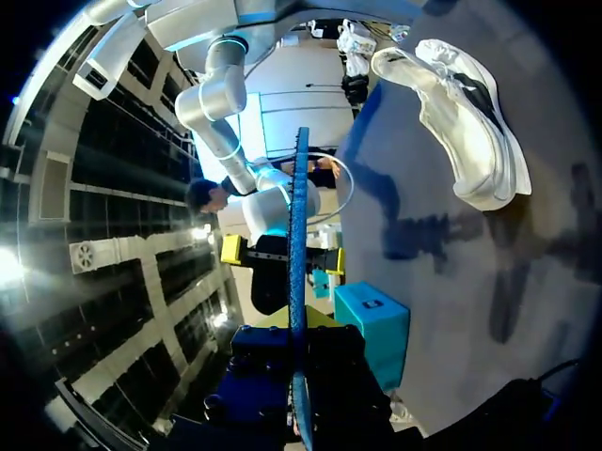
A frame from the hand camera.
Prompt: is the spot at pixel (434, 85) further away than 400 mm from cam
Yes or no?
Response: no

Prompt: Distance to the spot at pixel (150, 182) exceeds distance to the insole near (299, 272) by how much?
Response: The distance from the camera to the spot at pixel (150, 182) exceeds that to the insole near (299, 272) by 3290 mm.

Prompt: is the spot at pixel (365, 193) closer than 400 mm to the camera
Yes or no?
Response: no

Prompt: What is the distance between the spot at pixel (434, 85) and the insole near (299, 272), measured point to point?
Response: distance from the spot at pixel (434, 85) to the insole near (299, 272) is roughly 290 mm

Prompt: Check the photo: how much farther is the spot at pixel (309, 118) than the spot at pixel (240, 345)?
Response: Behind the spot at pixel (240, 345), at a greater camera distance, sits the spot at pixel (309, 118), by 2095 mm.

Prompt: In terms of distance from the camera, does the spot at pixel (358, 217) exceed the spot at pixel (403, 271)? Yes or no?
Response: yes

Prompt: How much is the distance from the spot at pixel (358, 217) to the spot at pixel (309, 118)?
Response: A string stretched from the spot at pixel (358, 217) to the spot at pixel (309, 118) would measure 1893 mm.

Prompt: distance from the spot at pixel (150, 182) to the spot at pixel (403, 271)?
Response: Measured in 3D, the distance from the spot at pixel (150, 182) to the spot at pixel (403, 271) is 4731 mm.

